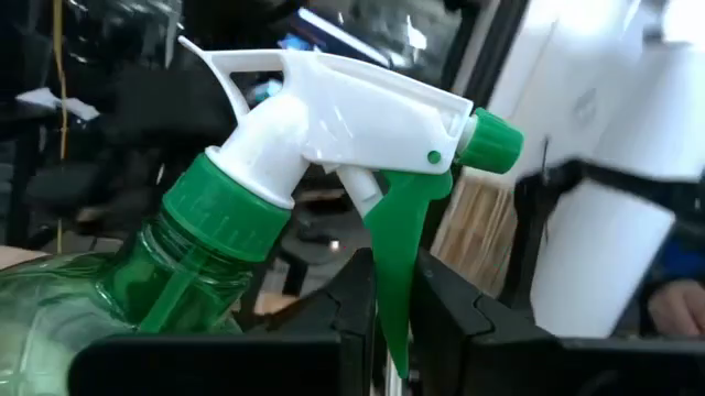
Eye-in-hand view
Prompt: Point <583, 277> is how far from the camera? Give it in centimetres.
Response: Approximately 308.7 cm

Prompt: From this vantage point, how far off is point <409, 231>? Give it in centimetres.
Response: Approximately 10.1 cm

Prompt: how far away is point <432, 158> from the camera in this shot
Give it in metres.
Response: Approximately 0.102 m

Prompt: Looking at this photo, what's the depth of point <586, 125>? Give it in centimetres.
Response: Approximately 305.3 cm

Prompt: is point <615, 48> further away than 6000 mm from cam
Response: No

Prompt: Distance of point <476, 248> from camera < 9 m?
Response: Yes

